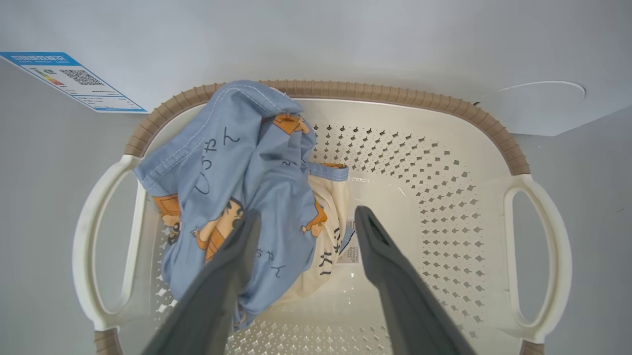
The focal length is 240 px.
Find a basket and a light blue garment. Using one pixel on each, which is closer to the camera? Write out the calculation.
Basket: at (433, 157), depth ≈ 22.9 cm
Light blue garment: at (233, 168), depth ≈ 14.4 cm
Compare the depths: 14.4 < 22.9
Closer: light blue garment
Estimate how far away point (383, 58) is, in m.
0.17
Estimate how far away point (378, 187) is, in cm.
29.0
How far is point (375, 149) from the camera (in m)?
0.25
